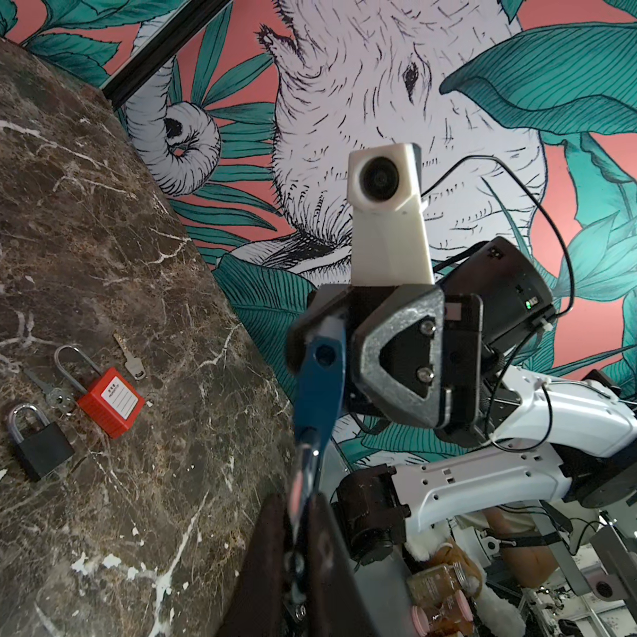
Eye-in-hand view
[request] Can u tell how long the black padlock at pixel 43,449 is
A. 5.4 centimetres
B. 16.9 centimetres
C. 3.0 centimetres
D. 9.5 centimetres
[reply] A
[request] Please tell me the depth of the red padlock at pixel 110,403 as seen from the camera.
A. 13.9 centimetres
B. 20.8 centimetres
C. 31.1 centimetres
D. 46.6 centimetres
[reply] C
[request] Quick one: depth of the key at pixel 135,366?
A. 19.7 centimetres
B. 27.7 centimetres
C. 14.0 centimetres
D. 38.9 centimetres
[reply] D
